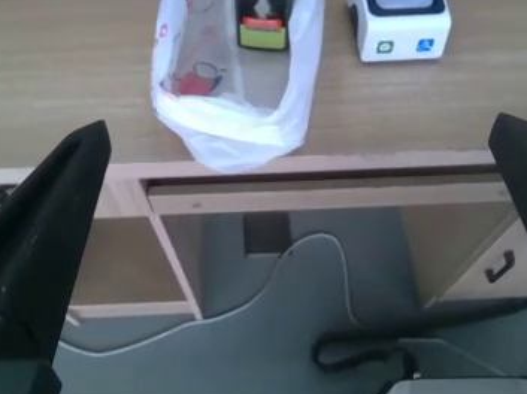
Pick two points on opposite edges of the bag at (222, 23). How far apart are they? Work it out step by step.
Physical size ~ 16.1 cm
Endpoints: (158, 16), (321, 36)
Apparent size = sqrt((321 - 158)**2 + (36 - 16)**2) = 164 px
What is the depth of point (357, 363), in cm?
104.7
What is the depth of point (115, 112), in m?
0.533
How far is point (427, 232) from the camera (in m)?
1.053
